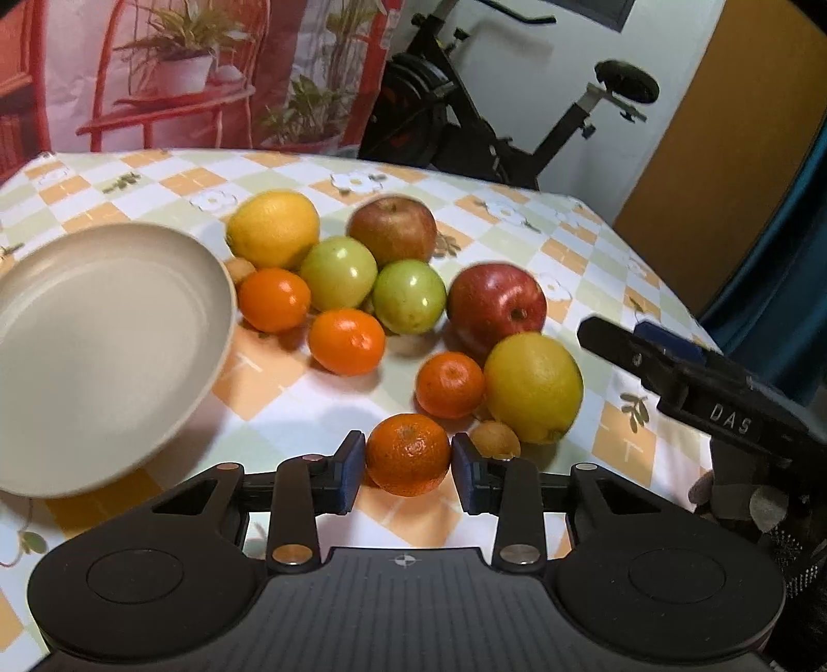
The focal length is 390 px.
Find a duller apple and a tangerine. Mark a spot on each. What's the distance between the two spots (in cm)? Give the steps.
Duller apple: pixel (393, 228), depth ≈ 23.7 cm
Tangerine: pixel (409, 455), depth ≈ 14.7 cm
Difference across the image ≈ 11.8 cm
Depth difference = 23.7 - 14.7 = 9.0 cm
Distance = sqrt(difference across the image^2 + depth difference^2) = sqrt(11.8^2 + 9.0^2) = 14.8 cm
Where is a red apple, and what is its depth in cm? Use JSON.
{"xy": [496, 305], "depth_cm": 21.7}
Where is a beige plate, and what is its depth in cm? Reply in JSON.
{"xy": [104, 331], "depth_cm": 17.5}
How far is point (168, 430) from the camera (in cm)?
13.2
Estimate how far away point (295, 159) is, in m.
0.395
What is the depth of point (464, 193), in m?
0.443
